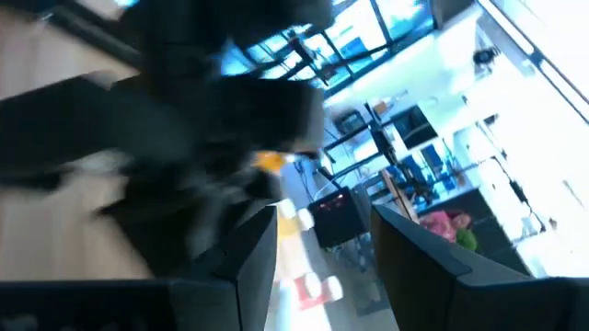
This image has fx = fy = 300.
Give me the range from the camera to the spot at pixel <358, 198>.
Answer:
2.97 m
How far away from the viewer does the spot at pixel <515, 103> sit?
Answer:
4.31 m
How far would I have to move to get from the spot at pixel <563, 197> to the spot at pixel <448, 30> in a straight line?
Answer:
2.90 m
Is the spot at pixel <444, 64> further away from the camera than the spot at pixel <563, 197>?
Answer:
Yes
